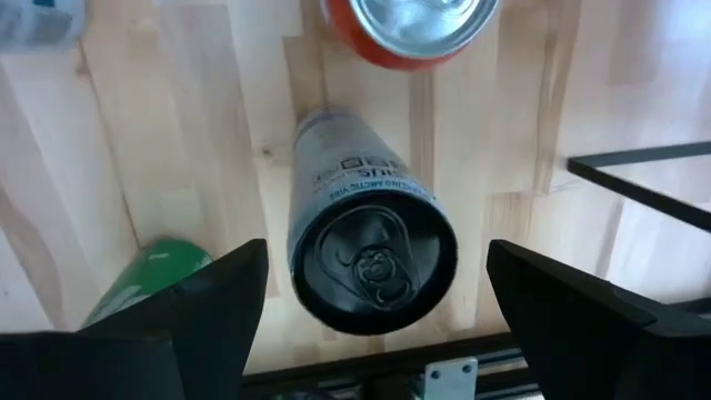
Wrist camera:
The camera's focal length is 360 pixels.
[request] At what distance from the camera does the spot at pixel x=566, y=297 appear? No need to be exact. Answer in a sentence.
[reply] The photo places the spot at pixel x=566, y=297 at a depth of 7 centimeters.
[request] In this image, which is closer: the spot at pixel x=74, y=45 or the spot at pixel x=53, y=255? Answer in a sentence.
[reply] Measured from the camera, the closer of the spot at pixel x=74, y=45 and the spot at pixel x=53, y=255 is the spot at pixel x=74, y=45.
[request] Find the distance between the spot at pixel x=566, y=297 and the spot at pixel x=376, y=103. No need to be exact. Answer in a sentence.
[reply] The spot at pixel x=376, y=103 lies at a distance from the spot at pixel x=566, y=297 of about 20 centimeters.
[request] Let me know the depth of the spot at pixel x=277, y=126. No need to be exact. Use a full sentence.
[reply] The distance from the camera to the spot at pixel x=277, y=126 comes out to 25 centimeters.
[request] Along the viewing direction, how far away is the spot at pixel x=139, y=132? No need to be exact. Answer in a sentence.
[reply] The distance between the lens and the spot at pixel x=139, y=132 is 24 centimeters.
